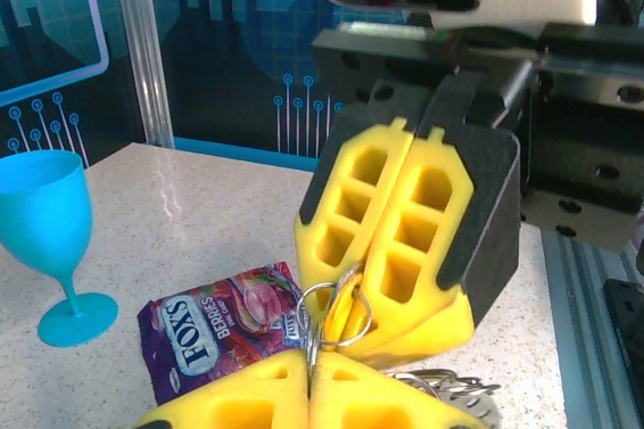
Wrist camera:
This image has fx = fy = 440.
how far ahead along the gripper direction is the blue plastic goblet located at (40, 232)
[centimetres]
23.2 cm
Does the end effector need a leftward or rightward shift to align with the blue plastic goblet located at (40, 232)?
left
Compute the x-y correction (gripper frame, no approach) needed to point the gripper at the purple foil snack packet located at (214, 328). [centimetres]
left by 8.5 cm, down by 19.7 cm
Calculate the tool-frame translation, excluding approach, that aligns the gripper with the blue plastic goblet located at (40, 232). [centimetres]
left by 21.4 cm, down by 9.8 cm
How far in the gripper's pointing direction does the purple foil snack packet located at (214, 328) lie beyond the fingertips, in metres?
0.236 m
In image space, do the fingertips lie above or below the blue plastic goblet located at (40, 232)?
below
